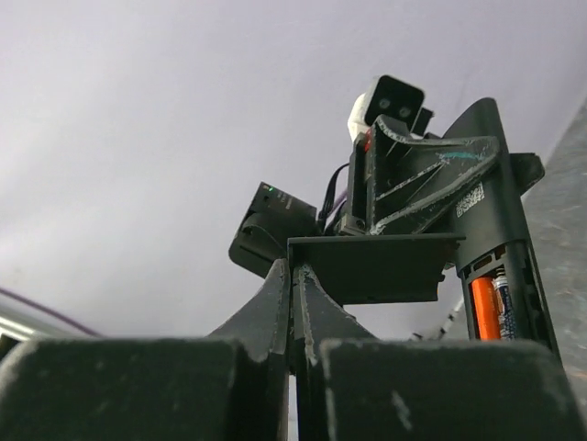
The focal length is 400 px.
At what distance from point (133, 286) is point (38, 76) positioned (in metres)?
0.38

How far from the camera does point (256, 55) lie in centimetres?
64.2

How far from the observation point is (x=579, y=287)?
458mm

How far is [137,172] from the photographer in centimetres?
68.4

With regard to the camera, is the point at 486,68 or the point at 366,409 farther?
the point at 486,68

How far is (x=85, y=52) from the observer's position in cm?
63.4

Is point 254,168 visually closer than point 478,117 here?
No

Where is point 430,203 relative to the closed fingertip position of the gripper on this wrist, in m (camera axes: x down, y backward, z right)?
(-0.026, -0.050, 0.070)

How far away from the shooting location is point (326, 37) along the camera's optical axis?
25.09 inches

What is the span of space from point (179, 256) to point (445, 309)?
0.50 meters

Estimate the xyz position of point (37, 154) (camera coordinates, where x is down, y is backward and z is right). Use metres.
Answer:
(-0.111, -0.673, -0.436)

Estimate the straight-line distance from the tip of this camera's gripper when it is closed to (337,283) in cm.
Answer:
2.6

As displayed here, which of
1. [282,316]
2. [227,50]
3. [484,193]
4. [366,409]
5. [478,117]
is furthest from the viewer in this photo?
[227,50]

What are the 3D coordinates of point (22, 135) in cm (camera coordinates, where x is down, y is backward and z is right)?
(-14.2, -66.5, -45.5)

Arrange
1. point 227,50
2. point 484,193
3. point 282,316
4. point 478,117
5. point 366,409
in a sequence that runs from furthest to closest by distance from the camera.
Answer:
point 227,50 > point 478,117 > point 484,193 > point 282,316 > point 366,409

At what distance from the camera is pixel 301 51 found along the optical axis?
642 millimetres

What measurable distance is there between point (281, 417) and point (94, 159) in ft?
2.34

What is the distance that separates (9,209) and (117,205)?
0.627 ft

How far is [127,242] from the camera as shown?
0.71m

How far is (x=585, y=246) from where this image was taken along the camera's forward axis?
474mm

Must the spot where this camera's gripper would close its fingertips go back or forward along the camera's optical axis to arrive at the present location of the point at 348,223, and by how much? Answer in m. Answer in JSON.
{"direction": "forward", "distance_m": 0.089}

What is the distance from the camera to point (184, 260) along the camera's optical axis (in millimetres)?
725

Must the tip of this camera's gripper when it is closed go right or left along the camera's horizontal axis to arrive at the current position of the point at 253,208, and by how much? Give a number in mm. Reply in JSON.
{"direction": "left", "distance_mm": 31}

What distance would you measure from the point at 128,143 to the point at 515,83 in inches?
25.90

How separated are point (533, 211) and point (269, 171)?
0.42 meters

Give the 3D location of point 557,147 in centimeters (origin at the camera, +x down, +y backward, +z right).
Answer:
(-11.4, -61.0, 41.1)
